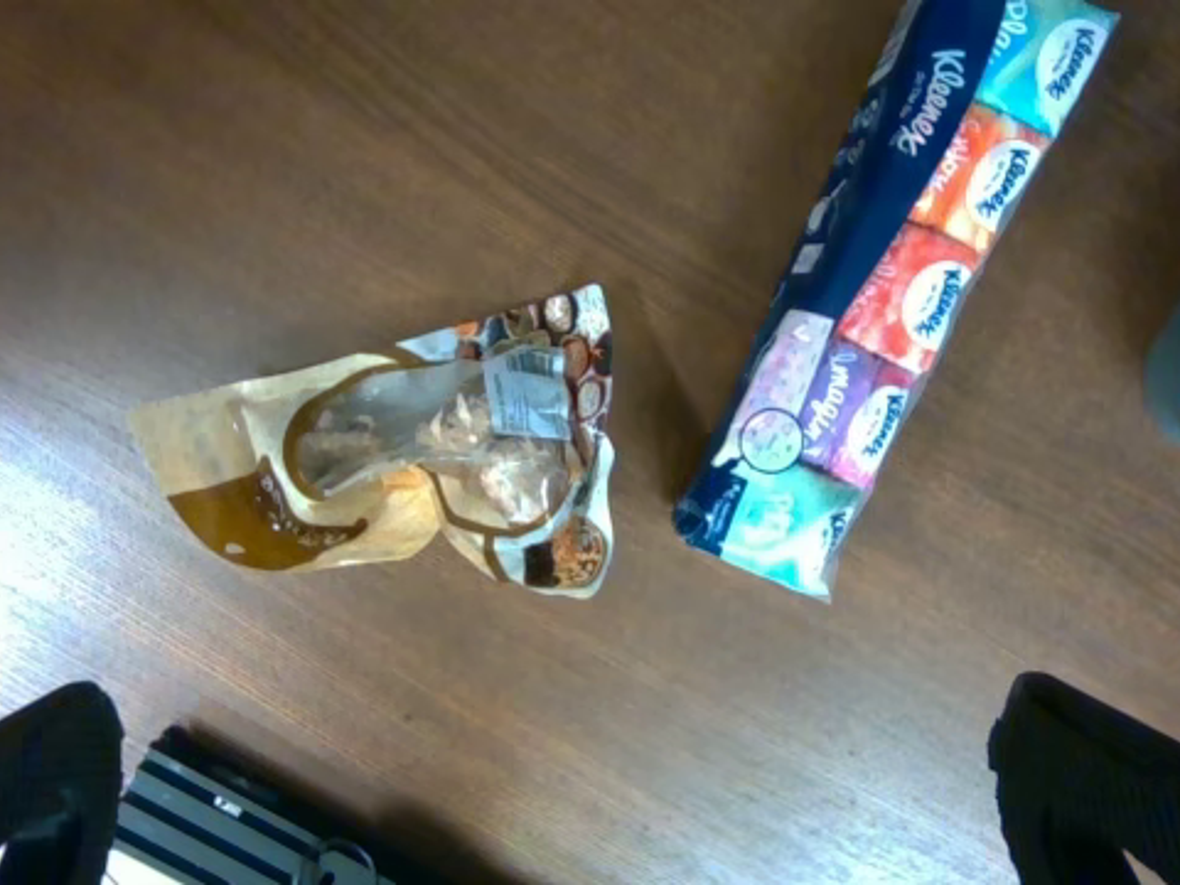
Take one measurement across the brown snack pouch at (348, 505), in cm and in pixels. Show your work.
True span ~ 17.7 cm
Endpoints: (204, 544), (605, 436)
Span in pixels = sqrt((605 - 204)**2 + (544 - 436)**2) = 415 px
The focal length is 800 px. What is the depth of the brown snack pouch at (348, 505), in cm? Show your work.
Depth = focal length * true span / span in pixels = 800 * 17.7 / 415 = 34.1 cm
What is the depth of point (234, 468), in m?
0.369
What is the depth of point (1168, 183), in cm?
37.3
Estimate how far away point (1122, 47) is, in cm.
36.5
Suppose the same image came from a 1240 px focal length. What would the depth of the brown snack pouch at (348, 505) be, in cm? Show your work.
Depth = focal length * true span / span in pixels = 1240 * 17.7 / 415 = 52.9 cm
